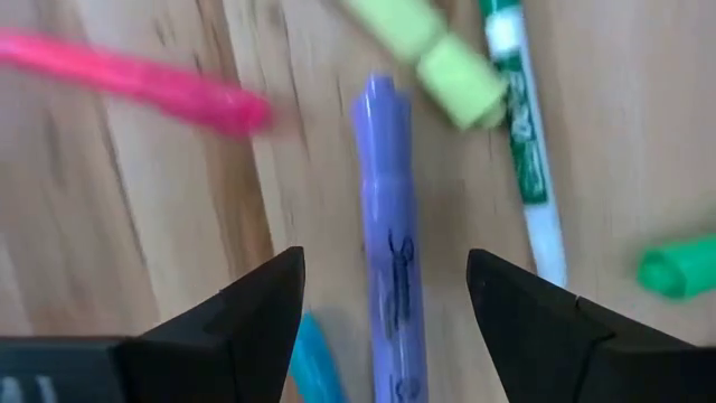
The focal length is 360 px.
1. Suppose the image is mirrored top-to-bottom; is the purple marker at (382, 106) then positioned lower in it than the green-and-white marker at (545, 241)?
Yes.
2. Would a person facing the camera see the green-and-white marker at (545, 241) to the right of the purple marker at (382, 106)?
No.
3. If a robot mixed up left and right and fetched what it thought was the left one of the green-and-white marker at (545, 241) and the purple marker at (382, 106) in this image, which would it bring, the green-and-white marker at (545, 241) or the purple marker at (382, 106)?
The green-and-white marker.
